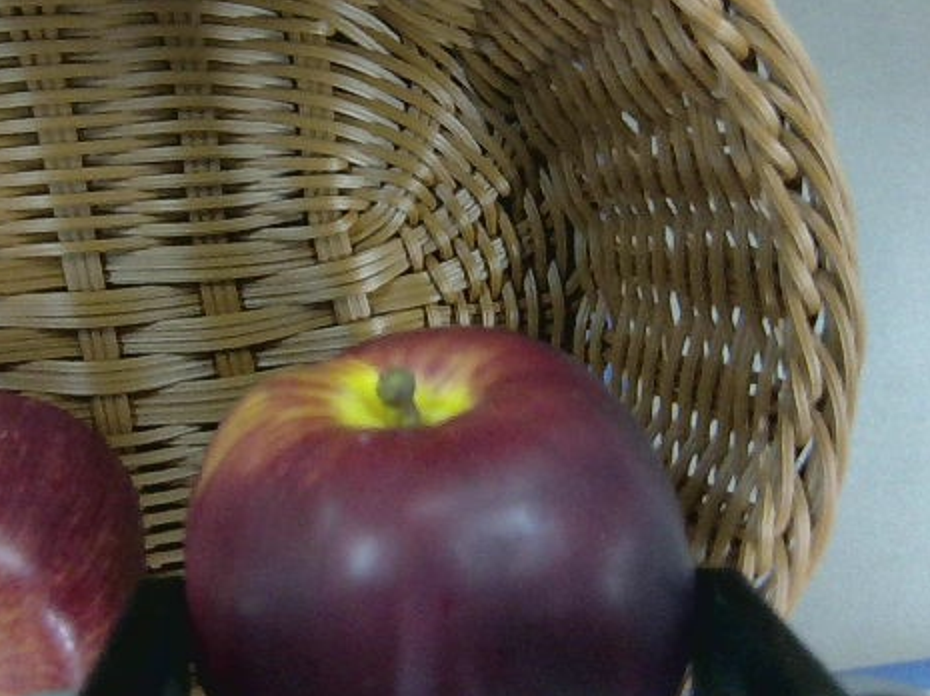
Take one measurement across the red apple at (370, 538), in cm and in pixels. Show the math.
Actual size ≈ 7.5 cm
Edges: (187, 538), (685, 538)
Size in the image = 685 - 187 = 498 px
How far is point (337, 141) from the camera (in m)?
0.222
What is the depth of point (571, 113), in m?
0.212
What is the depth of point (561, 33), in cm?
19.6
